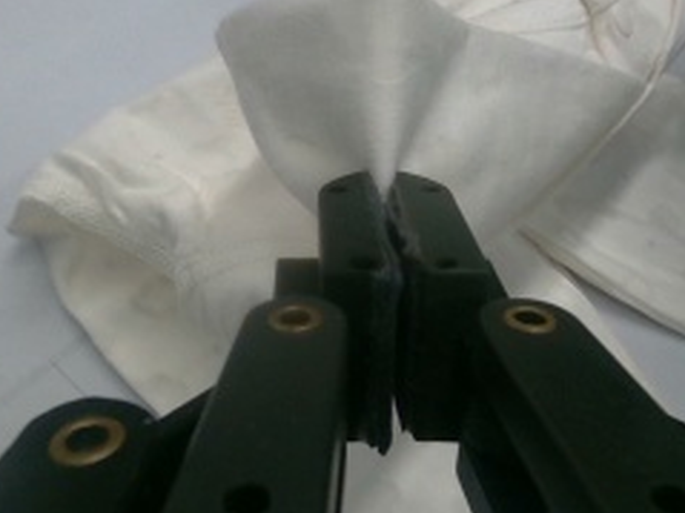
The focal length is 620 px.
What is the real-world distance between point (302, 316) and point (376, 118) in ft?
0.197

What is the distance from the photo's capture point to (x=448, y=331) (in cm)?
8.8

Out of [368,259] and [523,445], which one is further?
[368,259]

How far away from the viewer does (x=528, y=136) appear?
0.156m

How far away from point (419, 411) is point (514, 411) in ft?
0.074

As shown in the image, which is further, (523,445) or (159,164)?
(159,164)

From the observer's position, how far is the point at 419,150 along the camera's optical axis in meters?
0.139

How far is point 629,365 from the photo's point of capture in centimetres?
22.2

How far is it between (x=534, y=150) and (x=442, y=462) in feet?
0.308

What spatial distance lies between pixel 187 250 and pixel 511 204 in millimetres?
92

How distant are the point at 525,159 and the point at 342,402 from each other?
106 mm

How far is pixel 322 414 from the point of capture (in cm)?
6.4

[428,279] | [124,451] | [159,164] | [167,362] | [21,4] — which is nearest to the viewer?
[124,451]

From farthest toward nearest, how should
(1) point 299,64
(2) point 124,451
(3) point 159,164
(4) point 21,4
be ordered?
(4) point 21,4 → (3) point 159,164 → (1) point 299,64 → (2) point 124,451

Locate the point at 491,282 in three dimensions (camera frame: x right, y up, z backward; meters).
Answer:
(0.021, -0.004, -0.089)

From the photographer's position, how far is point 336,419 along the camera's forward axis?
6.4cm

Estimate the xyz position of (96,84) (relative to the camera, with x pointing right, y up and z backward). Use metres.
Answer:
(-0.089, 0.062, -0.225)

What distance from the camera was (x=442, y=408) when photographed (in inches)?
3.52

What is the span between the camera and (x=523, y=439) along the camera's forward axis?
0.220 feet

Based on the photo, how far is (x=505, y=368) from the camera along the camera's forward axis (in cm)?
7.2

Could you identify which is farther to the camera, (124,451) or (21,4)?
(21,4)

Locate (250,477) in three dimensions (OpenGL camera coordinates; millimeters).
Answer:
(-8, -20, -56)
